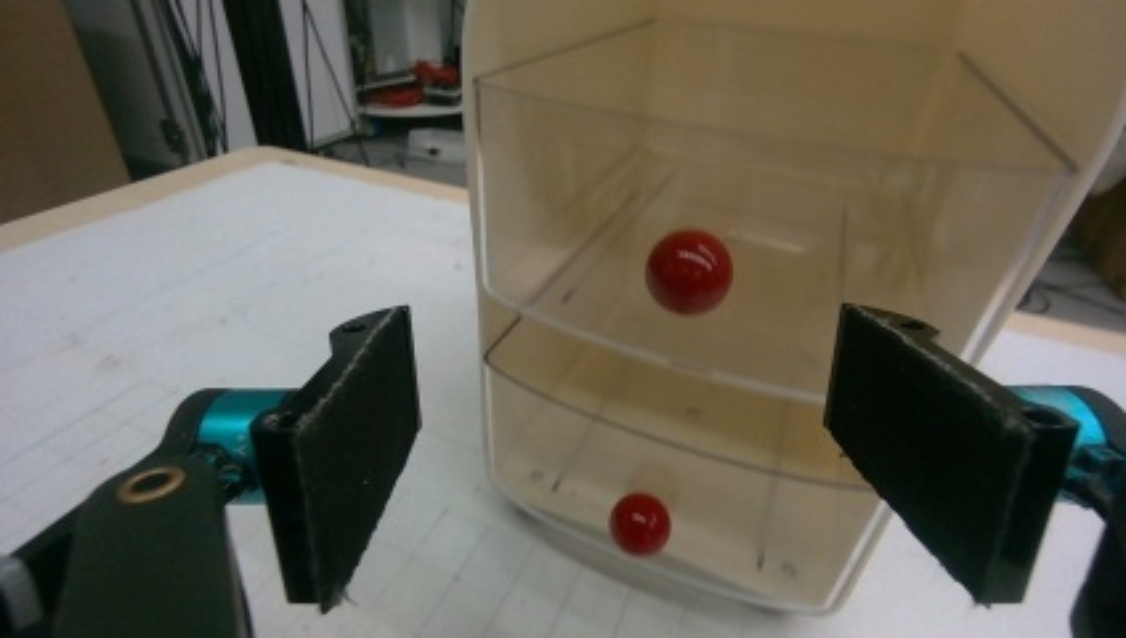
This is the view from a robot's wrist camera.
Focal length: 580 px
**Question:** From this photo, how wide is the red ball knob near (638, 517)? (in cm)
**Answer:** 1.7

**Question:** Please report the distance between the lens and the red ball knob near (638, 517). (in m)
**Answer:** 0.158

